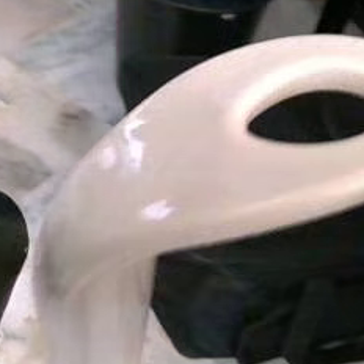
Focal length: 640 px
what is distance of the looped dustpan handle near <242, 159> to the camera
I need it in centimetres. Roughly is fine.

7

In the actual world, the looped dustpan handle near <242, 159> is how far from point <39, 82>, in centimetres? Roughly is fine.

116

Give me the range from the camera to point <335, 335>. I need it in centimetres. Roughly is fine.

87

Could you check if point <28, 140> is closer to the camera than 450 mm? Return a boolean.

false

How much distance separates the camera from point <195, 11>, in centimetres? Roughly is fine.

93

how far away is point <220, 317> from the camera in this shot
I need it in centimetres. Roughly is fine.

79

